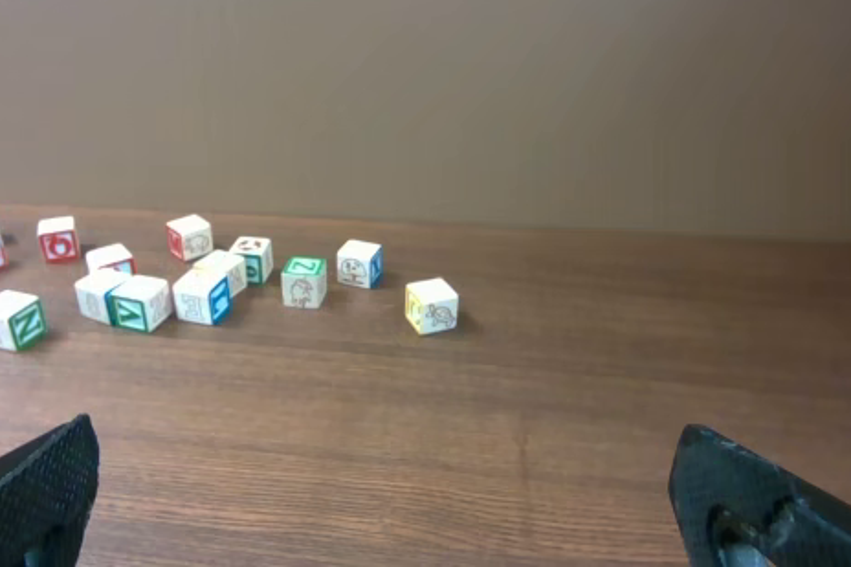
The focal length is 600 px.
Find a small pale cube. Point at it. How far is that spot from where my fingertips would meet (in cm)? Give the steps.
Where the fingertips would meet: pixel (383, 454), depth ≈ 9.5 cm
Small pale cube: pixel (303, 276), depth ≈ 47.1 cm
Ahead = object depth - fingertip depth = 47.1 - 9.5 = 37.6 cm
Right of the fingertips ≈ -6.4 cm
Down from the fingertips ≈ -0.3 cm
Distance = sqrt(ahead^2 + right^2 + down^2) = sqrt(37.6^2 + (-6.4)^2 + (-0.3)^2) = 38.1 cm
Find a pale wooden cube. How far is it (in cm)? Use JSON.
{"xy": [10, 316], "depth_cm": 40.8}
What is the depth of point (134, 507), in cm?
30.4
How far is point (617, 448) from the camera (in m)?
0.35
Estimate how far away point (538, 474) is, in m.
0.33
